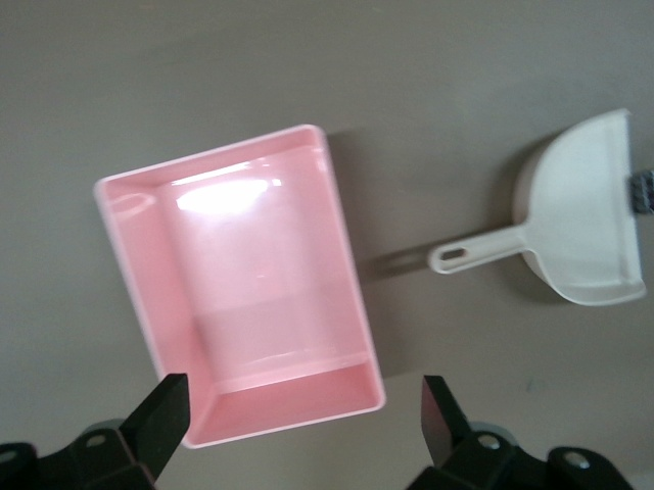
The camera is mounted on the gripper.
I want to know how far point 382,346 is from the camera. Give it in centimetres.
53.9

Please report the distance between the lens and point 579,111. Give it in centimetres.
48.5

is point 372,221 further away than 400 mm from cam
Yep.

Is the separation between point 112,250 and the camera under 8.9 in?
Nope.

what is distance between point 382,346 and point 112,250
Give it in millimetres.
380

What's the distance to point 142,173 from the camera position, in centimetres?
42.2

